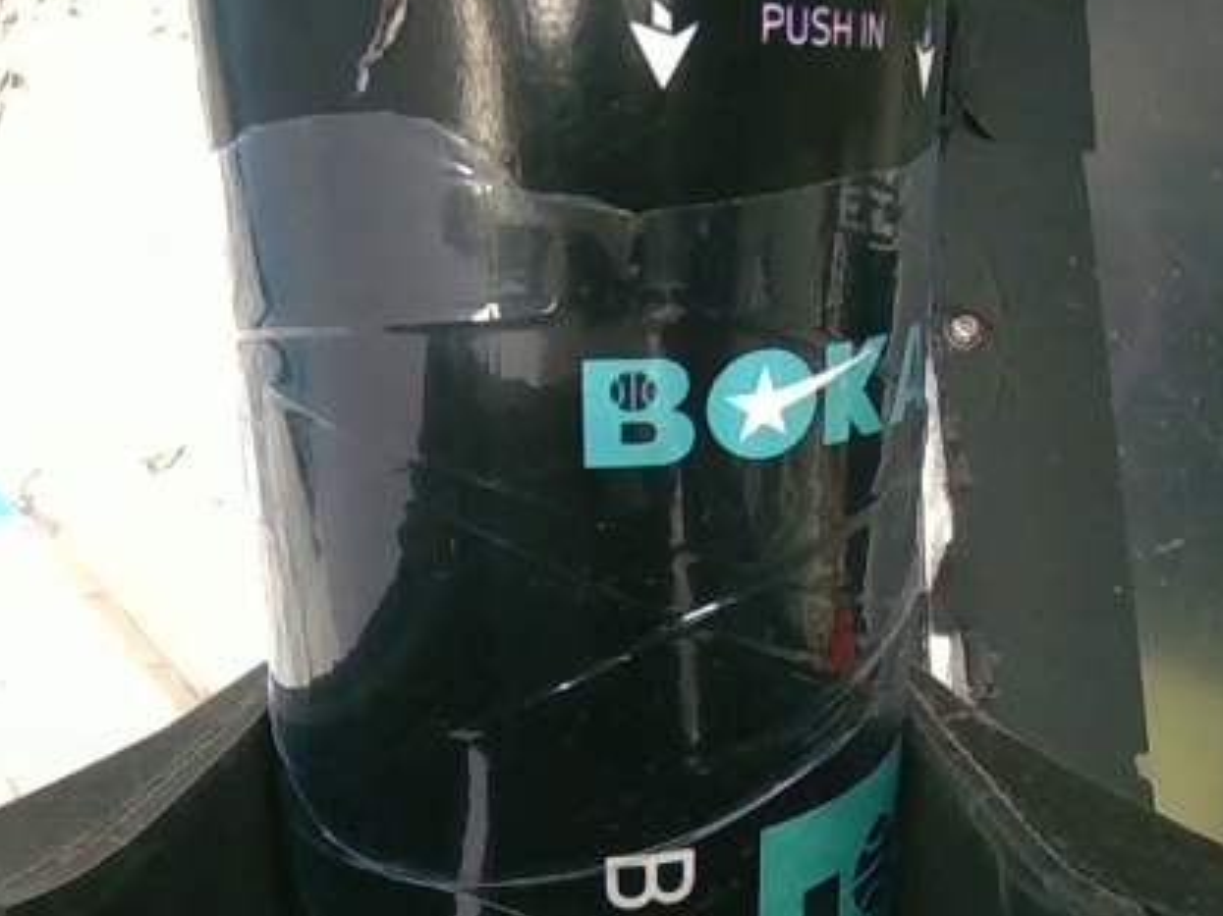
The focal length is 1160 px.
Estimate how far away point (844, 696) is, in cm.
9.6
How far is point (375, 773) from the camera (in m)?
0.093
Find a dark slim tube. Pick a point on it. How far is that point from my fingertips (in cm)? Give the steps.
Where the fingertips would meet: pixel (600, 675), depth ~ 14.9 cm
Dark slim tube: pixel (587, 287), depth ~ 7.8 cm
Ahead = object depth - fingertip depth = 7.8 - 14.9 = -7.1 cm
Right of the fingertips ~ 0.2 cm
Down from the fingertips ~ -3.5 cm
Straight-line distance = sqrt(ahead**2 + right**2 + down**2) = sqrt((-7.1)**2 + 0.2**2 + (-3.5)**2) = 7.9 cm
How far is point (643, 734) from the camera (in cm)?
8.8
